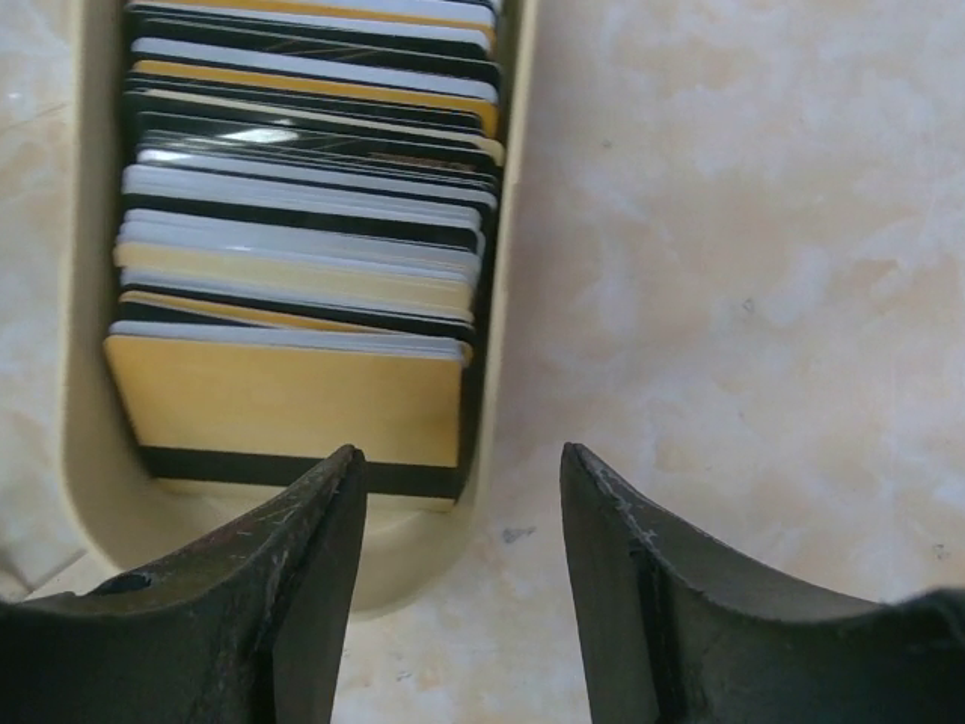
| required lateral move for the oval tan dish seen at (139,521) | left |
